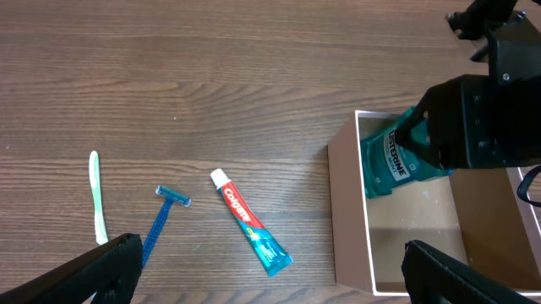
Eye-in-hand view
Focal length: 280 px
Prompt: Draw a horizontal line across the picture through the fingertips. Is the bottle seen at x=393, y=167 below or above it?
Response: The bottle seen at x=393, y=167 appears above the fingertips in the picture.

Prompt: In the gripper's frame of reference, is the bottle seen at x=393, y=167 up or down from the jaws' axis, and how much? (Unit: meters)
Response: The gripper's vertical error to the bottle seen at x=393, y=167, expressed in its own frame, is 0.070 meters down.

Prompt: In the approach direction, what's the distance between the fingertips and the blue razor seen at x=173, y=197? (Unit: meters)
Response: Close to 0.203 meters.

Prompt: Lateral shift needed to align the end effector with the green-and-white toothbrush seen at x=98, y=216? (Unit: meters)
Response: Something like 0.205 meters left.

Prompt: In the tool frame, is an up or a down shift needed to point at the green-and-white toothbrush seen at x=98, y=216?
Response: Shift down.

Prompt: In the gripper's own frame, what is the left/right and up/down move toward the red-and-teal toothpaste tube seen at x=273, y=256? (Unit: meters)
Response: It's 0.003 meters right and 0.182 meters down.

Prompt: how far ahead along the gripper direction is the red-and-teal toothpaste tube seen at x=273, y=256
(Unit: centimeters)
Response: Around 16.7 centimeters forward.

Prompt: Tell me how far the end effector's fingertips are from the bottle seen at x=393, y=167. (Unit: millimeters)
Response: 236 millimeters away.

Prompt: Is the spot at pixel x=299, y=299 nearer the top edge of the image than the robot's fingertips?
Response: No.

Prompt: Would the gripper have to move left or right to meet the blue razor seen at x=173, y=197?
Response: Left, judging by the image.

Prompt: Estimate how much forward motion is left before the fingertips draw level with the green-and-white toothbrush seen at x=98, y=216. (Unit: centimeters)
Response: That'd be 18.6 centimeters.

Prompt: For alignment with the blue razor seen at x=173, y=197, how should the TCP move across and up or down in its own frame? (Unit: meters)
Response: It's 0.118 meters left and 0.122 meters down in the gripper's frame.

